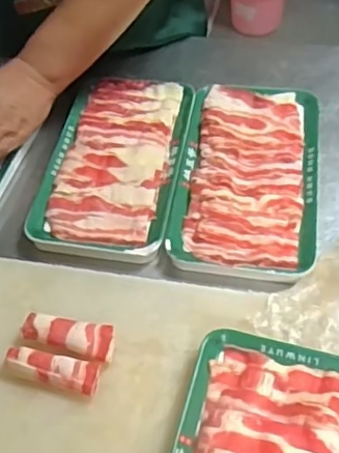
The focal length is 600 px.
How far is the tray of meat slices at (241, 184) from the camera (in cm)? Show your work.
Edges: (241, 87), (242, 277)
Physical span ≈ 19.2 cm
Apparent span = √((242 - 241)² + (277 - 87)²) = 190 px
Distance = focal length · physical span / apparent span = 600 · 19.2 / 190 = 60.6 cm
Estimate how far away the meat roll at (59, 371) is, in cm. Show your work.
Edges: (4, 358), (98, 381)
Physical span ≈ 7.7 cm
Apparent span = √((98 - 4)² + (381 - 358)²) = 97 px
Distance = focal length · physical span / apparent span = 600 · 7.7 / 97 = 47.6 cm
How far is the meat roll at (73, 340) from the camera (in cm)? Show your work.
Edges: (20, 330), (114, 345)
Physical span ≈ 7.8 cm
Apparent span = √((114 - 20)² + (345 - 330)²) = 95 px
Distance = focal length · physical span / apparent span = 600 · 7.8 / 95 = 49.3 cm
